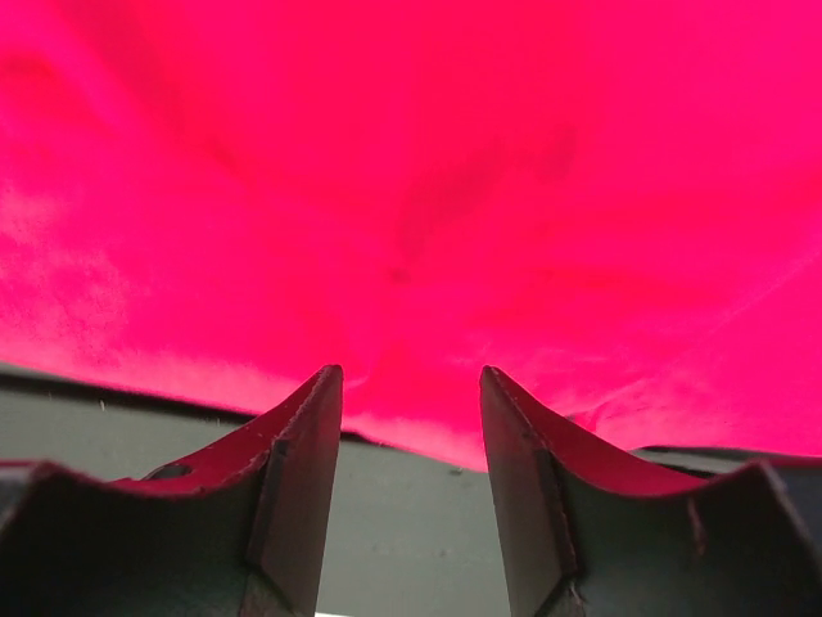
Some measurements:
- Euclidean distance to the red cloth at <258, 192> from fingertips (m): 0.073
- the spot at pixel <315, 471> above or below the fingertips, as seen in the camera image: below
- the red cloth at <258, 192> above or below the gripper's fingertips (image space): above
